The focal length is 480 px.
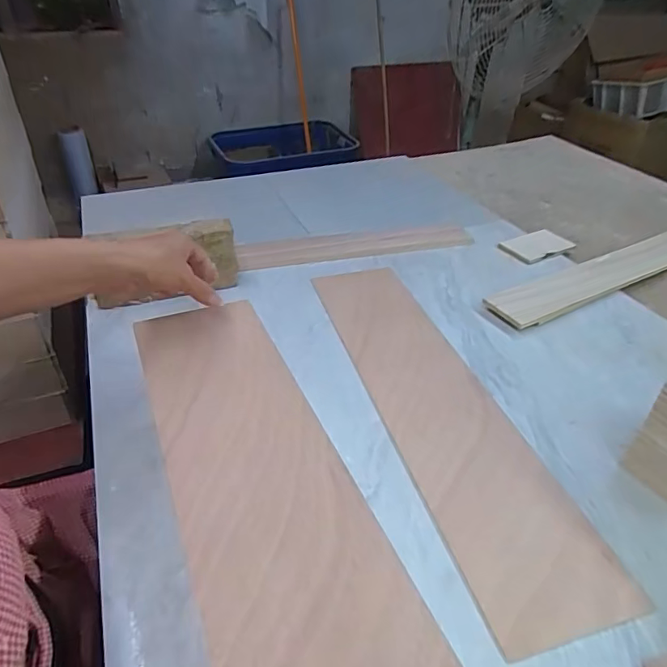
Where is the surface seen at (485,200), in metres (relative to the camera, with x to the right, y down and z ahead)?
(0.337, -0.297, 1.080)

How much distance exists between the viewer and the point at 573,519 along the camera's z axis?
0.475 meters

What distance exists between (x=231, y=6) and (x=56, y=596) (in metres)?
2.474

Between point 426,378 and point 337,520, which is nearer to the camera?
point 337,520

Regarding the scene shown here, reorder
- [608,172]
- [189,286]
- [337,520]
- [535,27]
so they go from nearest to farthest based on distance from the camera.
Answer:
[337,520] → [189,286] → [608,172] → [535,27]

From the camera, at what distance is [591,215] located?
41.25 inches

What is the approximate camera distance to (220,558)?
0.350 metres

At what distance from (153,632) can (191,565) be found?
9.0 centimetres

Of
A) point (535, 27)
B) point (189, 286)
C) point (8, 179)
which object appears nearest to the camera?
point (189, 286)

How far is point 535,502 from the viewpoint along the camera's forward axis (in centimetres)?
48.6

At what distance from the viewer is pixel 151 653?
37.3 centimetres

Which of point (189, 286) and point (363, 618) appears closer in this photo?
point (363, 618)

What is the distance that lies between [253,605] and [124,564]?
159 millimetres

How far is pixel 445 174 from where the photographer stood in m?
1.263

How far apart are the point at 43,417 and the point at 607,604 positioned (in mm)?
818

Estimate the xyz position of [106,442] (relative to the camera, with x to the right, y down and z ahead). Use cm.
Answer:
(-24.6, 11.7, 51.9)

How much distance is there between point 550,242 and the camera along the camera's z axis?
905mm

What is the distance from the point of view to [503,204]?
3.505ft

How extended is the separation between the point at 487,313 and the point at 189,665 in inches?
22.39

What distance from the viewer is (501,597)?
0.417m

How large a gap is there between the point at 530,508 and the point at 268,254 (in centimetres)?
55.5

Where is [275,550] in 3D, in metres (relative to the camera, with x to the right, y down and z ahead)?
(-0.043, 0.158, 0.358)

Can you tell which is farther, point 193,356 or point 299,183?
point 299,183
